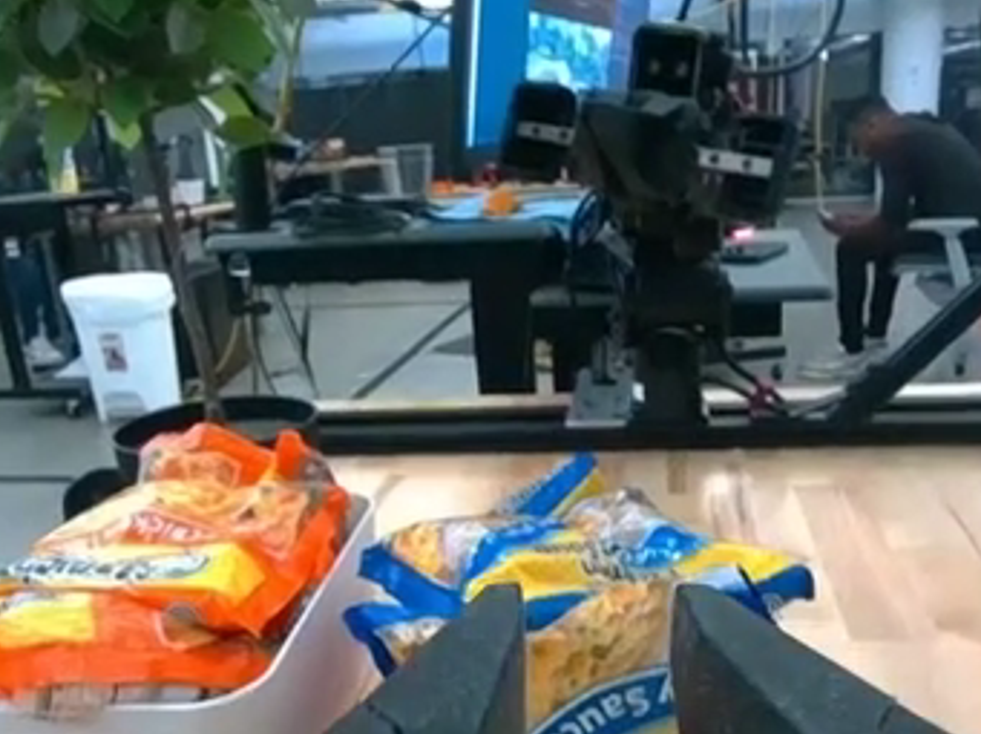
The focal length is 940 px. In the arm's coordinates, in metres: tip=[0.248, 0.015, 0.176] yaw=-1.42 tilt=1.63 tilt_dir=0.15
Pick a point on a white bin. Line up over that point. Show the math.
White bin: pixel (248, 712)
Going straight down, the gripper lands: below the picture
Offset right in the picture ≈ -0.106 m
Offset up in the picture ≈ 0.172 m
Picture right, in the arm's axes = (cos(yaw), sin(yaw)) = (cos(-1.42), sin(-1.42)) = (0.150, -0.989)
Picture up, in the arm's axes = (-sin(yaw), cos(yaw)) = (0.989, 0.150)
Move = offset right × picture right + offset up × picture up = -0.106 × (0.150, -0.989) + 0.172 × (0.989, 0.150) = (0.154, 0.131) m
New position = tip + move = (0.248, 0.015) + (0.154, 0.131) = (0.402, 0.146) m
Distance to move = √(0.154² + 0.131²) = 0.202 m
Lined up already (within 0.02 m)? 0.202 ≥ 0.02, so no
